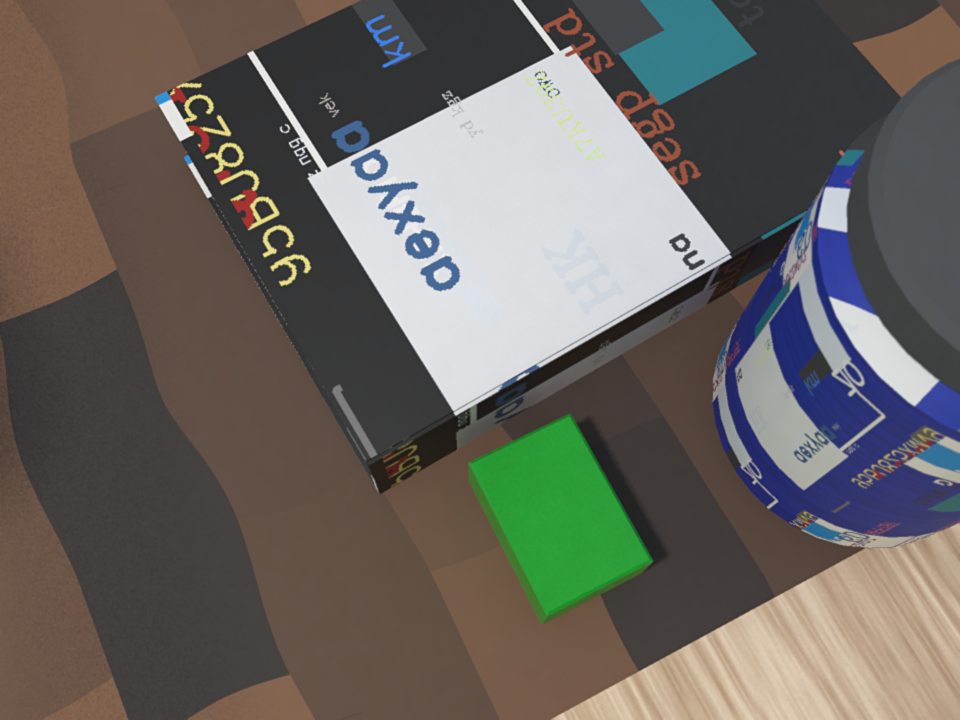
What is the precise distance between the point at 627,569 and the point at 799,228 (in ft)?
0.303

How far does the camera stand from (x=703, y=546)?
271 millimetres

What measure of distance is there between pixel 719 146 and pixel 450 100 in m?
0.077

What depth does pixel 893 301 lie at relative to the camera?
0.176 meters

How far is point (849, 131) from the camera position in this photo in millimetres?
281

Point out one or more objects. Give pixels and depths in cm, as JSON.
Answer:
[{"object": "book", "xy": [512, 188], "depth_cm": 27.4}]

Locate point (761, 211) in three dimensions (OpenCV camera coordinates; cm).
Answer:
(7.6, -4.0, 27.2)

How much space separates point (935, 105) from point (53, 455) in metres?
0.235

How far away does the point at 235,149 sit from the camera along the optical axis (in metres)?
0.277

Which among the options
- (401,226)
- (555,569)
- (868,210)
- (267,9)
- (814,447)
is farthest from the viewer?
(267,9)

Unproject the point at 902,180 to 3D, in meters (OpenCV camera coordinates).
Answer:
(0.075, -0.032, 0.177)

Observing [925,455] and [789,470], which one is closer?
[925,455]

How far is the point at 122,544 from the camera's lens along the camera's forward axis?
0.270 meters

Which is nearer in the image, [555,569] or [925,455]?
[925,455]

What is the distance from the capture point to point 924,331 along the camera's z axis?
17.2cm

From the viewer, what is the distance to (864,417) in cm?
19.9

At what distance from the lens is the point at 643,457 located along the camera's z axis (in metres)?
0.280

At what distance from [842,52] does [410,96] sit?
0.126 metres
